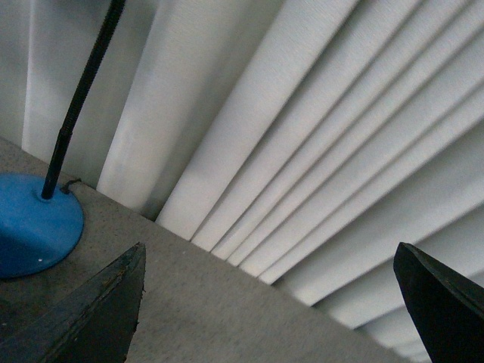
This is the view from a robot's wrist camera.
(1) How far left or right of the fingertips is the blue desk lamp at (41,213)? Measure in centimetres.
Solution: Left: 24.6 centimetres.
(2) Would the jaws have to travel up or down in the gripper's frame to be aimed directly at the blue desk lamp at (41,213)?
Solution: Down.
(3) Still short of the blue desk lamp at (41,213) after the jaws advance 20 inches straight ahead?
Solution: No.
